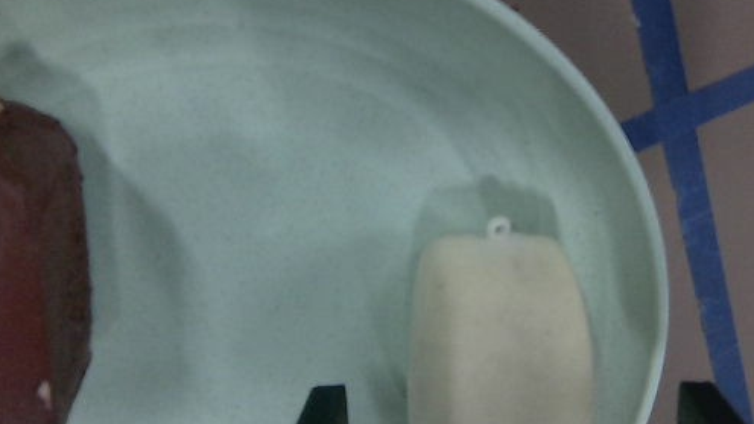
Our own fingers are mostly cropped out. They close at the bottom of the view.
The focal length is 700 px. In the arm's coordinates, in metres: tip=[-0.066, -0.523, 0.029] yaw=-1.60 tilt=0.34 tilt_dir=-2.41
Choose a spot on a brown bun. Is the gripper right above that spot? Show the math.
Brown bun: at (19, 283)
Going straight down, the gripper lands at: (509, 414)
Offset right in the image ≈ -0.089 m
Offset up in the image ≈ 0.051 m
Image right, in the arm's axes = (cos(yaw), sin(yaw)) = (cos(-1.60), sin(-1.60)) = (-0.029, -1.000)
Image up, in the arm's axes = (-sin(yaw), cos(yaw)) = (1.000, -0.029)
Move = offset right × image right + offset up × image up = -0.089 × (-0.029, -1.000) + 0.051 × (1.000, -0.029) = (0.054, 0.088) m
Target = tip + move = (-0.066, -0.523) + (0.054, 0.088) = (-0.012, -0.435) m
Length of the move = √(0.054² + 0.088²) = 0.103 m
Lined up (within 0.02 m)? 0.103 ≥ 0.02, so no
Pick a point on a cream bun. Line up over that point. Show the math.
Cream bun: at (499, 370)
Going straight down, the gripper lands at: (509, 414)
Offset right in the image ≈ -0.005 m
Offset up in the image ≈ 0.018 m
Image right, in the arm's axes = (cos(yaw), sin(yaw)) = (cos(-1.60), sin(-1.60)) = (-0.029, -1.000)
Image up, in the arm's axes = (-sin(yaw), cos(yaw)) = (1.000, -0.029)
Move = offset right × image right + offset up × image up = -0.005 × (-0.029, -1.000) + 0.018 × (1.000, -0.029) = (0.018, 0.004) m
Target = tip + move = (-0.066, -0.523) + (0.018, 0.004) = (-0.048, -0.519) m
Length of the move = √(0.018² + 0.004²) = 0.018 m
Lined up before the move (within 0.02 m)? 0.018 < 0.02, so yes
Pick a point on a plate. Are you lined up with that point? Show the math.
Plate: at (269, 67)
Going straight down, the gripper lands at: (509, 414)
Offset right in the image ≈ -0.045 m
Offset up in the image ≈ 0.078 m
Image right, in the arm's axes = (cos(yaw), sin(yaw)) = (cos(-1.60), sin(-1.60)) = (-0.029, -1.000)
Image up, in the arm's axes = (-sin(yaw), cos(yaw)) = (1.000, -0.029)
Move = offset right × image right + offset up × image up = -0.045 × (-0.029, -1.000) + 0.078 × (1.000, -0.029) = (0.079, 0.043) m
Target = tip + move = (-0.066, -0.523) + (0.079, 0.043) = (0.013, -0.480) m
Length of the move = √(0.079² + 0.043²) = 0.090 m
Lined up (within 0.02 m)? 0.090 ≥ 0.02, so no
